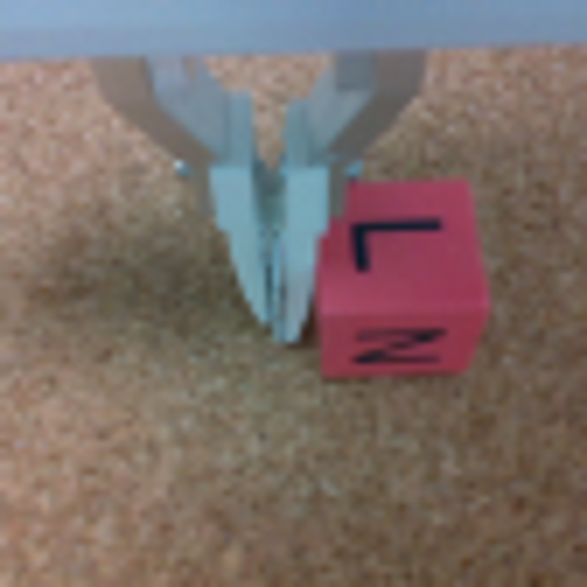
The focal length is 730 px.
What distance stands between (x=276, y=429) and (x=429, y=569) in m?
0.046

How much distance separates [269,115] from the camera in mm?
225

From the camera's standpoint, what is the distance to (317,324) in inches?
7.37

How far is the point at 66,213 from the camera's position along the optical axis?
209 mm

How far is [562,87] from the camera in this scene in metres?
0.226

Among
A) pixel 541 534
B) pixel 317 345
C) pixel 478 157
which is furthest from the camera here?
pixel 478 157

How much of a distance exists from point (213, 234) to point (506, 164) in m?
0.086

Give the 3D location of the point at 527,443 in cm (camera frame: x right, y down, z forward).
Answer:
(5.2, 3.5, 17.1)

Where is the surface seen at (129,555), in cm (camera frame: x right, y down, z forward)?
(-3.8, 5.7, 16.2)

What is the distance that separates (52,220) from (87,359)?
0.046 metres

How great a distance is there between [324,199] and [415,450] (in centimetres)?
6.3

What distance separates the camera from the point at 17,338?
7.48 inches

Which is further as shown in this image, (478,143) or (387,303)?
(478,143)

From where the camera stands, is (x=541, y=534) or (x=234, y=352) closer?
(x=541, y=534)

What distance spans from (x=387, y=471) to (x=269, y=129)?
0.109m

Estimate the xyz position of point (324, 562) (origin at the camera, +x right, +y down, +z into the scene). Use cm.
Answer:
(0.5, 5.8, 16.0)

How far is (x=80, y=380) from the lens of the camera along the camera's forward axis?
0.184m

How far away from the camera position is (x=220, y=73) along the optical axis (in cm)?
23.5

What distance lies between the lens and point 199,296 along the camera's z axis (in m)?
0.194

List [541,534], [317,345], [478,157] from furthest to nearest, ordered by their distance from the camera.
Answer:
[478,157] → [317,345] → [541,534]

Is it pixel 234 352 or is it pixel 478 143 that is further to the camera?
pixel 478 143

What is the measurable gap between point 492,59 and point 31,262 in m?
0.152

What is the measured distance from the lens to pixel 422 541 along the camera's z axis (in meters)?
0.161
